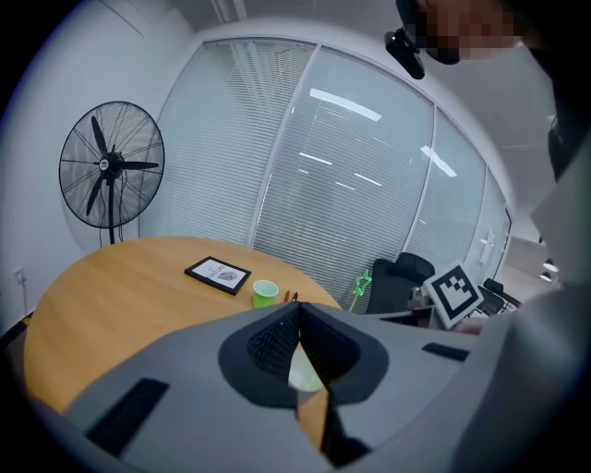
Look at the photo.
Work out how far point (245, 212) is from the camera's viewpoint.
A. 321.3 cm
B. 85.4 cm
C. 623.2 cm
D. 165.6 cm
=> B.
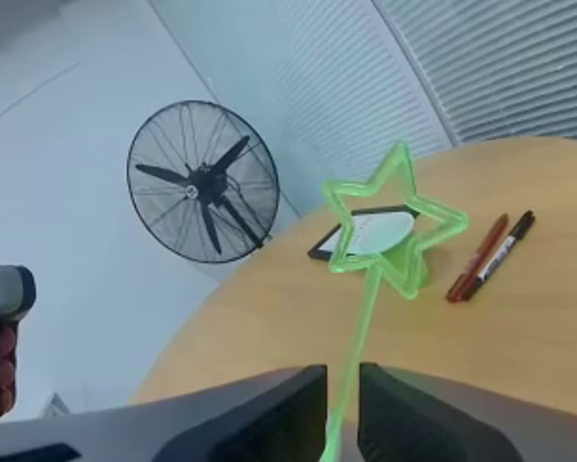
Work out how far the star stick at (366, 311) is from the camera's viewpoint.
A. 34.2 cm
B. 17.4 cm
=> A.
